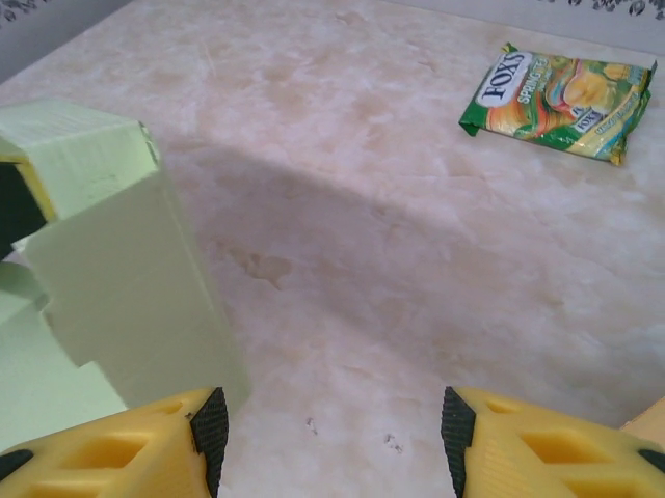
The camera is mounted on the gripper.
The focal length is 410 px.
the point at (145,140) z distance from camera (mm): 144
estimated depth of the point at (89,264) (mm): 137
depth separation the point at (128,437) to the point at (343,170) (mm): 321
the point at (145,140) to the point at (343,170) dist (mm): 262
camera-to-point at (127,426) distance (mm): 71
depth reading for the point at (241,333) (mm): 309
